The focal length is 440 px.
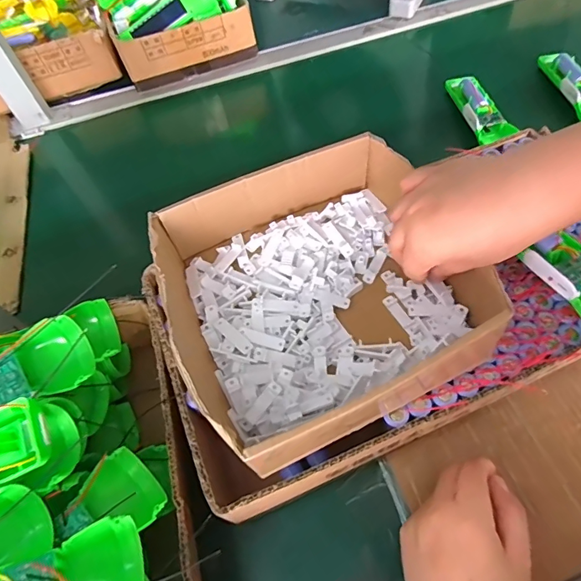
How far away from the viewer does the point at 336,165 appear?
0.37 metres

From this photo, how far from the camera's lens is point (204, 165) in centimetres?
88.0

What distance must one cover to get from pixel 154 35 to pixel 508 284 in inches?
23.21

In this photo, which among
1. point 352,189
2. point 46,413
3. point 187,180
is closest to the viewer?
point 46,413

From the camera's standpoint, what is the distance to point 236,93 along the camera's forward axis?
30.36 inches

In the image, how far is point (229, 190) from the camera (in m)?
0.34

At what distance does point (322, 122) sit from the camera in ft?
3.30

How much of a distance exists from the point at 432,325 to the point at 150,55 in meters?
0.58

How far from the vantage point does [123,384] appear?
40.7cm

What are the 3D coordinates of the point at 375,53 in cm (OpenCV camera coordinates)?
(17.1, -47.5, 84.3)

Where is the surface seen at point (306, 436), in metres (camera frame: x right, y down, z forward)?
(0.010, 0.087, 0.269)

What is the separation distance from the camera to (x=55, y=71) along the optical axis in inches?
26.33

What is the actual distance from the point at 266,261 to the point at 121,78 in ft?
1.74

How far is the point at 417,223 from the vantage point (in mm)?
269

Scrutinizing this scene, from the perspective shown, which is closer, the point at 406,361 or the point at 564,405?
the point at 406,361

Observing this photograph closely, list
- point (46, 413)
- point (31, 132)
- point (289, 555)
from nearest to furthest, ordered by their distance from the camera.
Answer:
point (46, 413) < point (289, 555) < point (31, 132)

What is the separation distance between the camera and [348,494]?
35.5 centimetres

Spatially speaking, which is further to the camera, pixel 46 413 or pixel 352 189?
pixel 352 189

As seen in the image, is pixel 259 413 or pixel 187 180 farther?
pixel 187 180

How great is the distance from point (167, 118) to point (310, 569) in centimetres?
70.6

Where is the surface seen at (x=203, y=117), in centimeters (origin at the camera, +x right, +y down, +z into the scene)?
(-15.7, -31.5, 78.5)

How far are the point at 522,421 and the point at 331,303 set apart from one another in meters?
0.19

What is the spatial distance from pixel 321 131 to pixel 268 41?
0.23m
